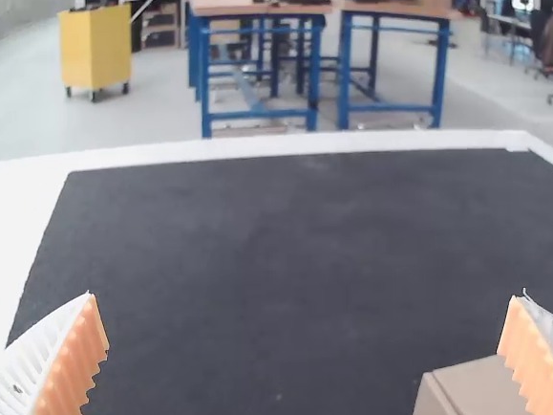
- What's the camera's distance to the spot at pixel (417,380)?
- 0.47 meters.
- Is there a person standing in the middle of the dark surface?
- No, nobody is standing there.
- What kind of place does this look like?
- A workshop or lab
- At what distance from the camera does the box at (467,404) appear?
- 0.31 meters.
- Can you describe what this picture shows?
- Between two ridged orange and white gripper fingers is a dark, white-bordered surface with part of a brown box at the lower right, and behind it are blue-framed tables and a yellow cabinet on wheels.
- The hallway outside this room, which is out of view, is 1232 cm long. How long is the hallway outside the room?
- The hallway is 1232 cm long.
